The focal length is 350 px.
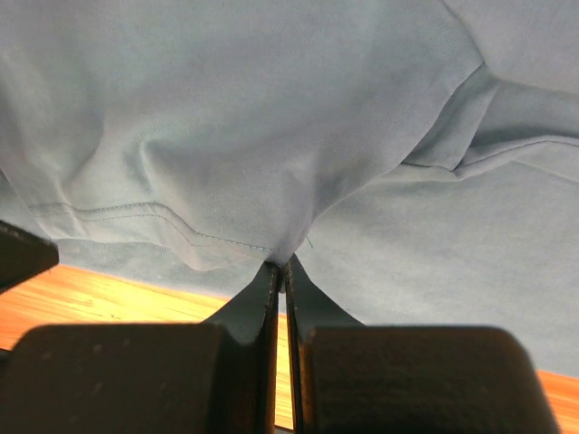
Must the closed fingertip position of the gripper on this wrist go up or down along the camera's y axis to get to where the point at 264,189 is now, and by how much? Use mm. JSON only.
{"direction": "up", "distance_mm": 31}

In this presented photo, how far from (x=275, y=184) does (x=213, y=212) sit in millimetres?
32

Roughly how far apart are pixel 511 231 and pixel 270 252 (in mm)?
113

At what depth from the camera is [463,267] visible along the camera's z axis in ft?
0.573

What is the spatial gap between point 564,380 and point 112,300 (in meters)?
0.289

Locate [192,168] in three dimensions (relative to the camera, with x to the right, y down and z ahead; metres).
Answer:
(-0.041, -0.021, 0.154)

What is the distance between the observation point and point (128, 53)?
5.56 inches

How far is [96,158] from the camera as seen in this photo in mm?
165

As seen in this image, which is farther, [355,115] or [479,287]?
[479,287]

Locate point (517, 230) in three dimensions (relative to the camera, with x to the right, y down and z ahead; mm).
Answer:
(108, 7, 161)

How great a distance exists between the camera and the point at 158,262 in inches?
7.82

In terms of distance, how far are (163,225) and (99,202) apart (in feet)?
0.117

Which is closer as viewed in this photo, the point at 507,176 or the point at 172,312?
the point at 507,176

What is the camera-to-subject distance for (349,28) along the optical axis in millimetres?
125

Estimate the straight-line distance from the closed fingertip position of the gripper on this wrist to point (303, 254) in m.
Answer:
0.038

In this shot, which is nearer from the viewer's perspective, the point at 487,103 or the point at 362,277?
the point at 487,103

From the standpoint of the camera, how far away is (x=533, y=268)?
0.557 feet

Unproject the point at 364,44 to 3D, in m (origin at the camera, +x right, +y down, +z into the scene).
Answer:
(0.029, -0.062, 0.126)

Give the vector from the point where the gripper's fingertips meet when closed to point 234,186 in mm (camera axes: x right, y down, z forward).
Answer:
(-21, -33, 2)

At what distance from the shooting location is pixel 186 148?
154 millimetres

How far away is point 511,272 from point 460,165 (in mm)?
77

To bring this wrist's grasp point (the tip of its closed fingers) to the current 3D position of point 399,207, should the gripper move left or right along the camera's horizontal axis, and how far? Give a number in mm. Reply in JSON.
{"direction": "right", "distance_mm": 54}

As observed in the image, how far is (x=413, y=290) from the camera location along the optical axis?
18.6cm

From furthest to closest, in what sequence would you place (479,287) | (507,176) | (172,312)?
(172,312) → (479,287) → (507,176)

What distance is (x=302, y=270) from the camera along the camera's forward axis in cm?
12.2

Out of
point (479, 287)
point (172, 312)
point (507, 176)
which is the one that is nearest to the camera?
point (507, 176)

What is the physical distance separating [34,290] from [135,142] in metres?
0.166
